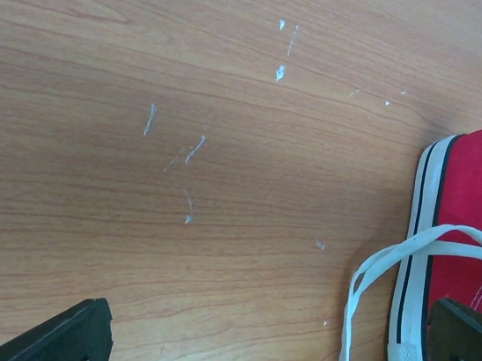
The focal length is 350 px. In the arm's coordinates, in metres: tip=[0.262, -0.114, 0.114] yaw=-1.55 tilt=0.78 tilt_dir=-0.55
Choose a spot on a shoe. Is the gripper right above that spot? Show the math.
Shoe: at (461, 254)
Where the gripper would land: (179, 294)
Error right in the image ≈ 0.172 m
Error up in the image ≈ 0.022 m
Image right, in the arm's axes = (cos(yaw), sin(yaw)) = (cos(-1.55), sin(-1.55)) = (0.021, -1.000)
Image up, in the arm's axes = (-sin(yaw), cos(yaw)) = (1.000, 0.021)
Move = error right × image right + error up × image up = 0.172 × (0.021, -1.000) + 0.022 × (1.000, 0.021) = (0.026, -0.172) m
Target = tip + move = (0.262, -0.114) + (0.026, -0.172) = (0.288, -0.286) m
Distance to move = √(0.026² + (-0.172)²) = 0.174 m
Lined up (within 0.02 m)? 0.174 ≥ 0.02, so no
